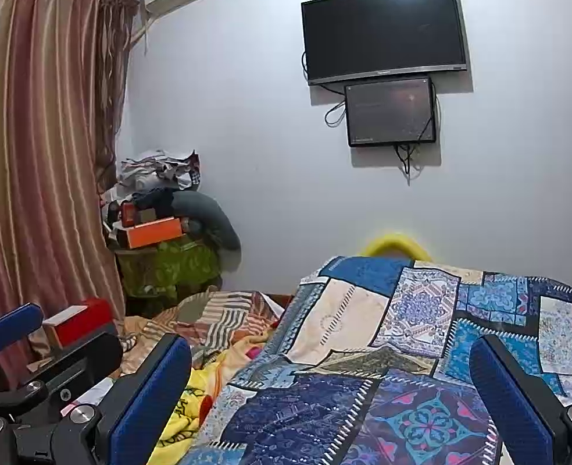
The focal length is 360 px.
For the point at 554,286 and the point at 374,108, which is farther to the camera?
the point at 374,108

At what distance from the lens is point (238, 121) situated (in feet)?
6.16

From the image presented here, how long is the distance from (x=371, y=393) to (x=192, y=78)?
198.7 centimetres

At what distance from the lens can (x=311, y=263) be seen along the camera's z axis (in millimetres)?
1877

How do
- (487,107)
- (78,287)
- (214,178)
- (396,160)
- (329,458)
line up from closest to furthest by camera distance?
(329,458) < (487,107) < (396,160) < (78,287) < (214,178)

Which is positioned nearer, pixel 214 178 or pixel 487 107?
pixel 487 107

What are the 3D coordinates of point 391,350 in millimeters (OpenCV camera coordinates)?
(211, 239, 681)

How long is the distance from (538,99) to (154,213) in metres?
1.89

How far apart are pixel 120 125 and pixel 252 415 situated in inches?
88.68

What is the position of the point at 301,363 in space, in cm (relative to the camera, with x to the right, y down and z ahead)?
(2.9, 27.1, 71.3)

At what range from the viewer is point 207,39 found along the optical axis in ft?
6.09

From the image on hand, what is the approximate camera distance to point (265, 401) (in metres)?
0.56

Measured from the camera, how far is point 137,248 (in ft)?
5.74

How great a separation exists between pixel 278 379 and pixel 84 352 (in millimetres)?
529

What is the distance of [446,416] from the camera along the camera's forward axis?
41.7cm

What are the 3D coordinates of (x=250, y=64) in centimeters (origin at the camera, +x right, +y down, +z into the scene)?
(-20.5, -89.4, 177.1)

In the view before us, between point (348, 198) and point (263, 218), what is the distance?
49.3cm

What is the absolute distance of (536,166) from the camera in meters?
1.26

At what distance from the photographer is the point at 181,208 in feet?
5.85

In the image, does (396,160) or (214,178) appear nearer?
(396,160)

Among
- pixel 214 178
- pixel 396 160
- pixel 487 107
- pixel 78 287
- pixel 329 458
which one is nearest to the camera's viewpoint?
pixel 329 458

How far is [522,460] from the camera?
6.2 centimetres

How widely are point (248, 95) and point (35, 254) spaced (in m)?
1.42
